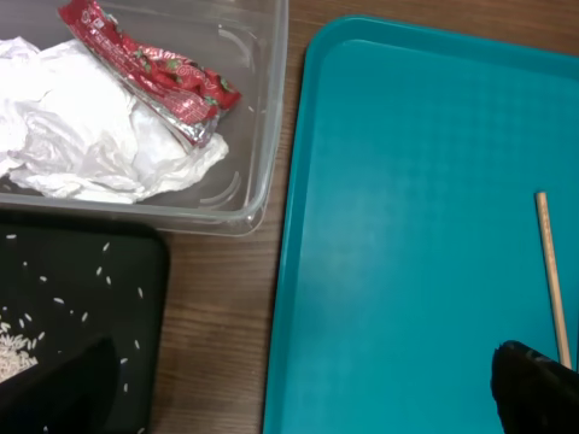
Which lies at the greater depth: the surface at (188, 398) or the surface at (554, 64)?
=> The surface at (554, 64).
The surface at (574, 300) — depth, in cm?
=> 34.3 centimeters.
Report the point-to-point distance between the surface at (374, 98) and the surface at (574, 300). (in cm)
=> 25.9 centimeters.
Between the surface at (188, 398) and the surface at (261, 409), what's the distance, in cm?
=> 5.7 centimeters.
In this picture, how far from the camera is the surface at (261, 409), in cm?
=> 31.1 centimeters.
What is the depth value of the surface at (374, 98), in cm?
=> 34.4 centimeters.
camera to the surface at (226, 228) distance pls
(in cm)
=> 31.6 centimeters.
